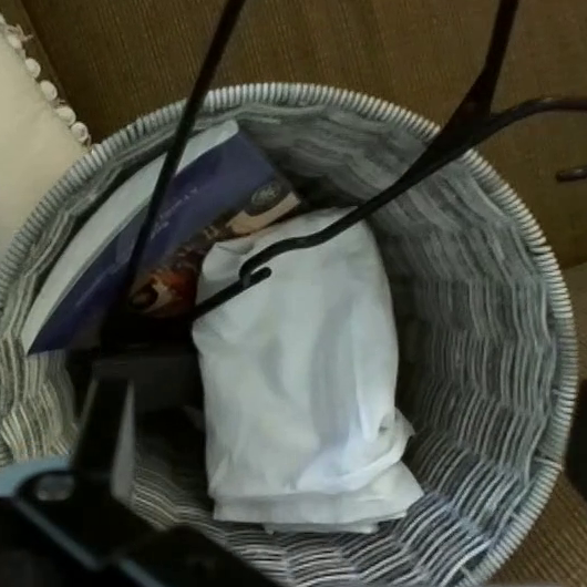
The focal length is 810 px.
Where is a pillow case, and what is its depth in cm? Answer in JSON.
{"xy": [305, 388], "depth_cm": 47.6}
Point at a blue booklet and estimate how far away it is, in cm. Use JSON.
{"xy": [201, 199], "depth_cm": 41.2}
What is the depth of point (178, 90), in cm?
61.5
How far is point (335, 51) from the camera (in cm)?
61.5
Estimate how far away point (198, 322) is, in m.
0.500
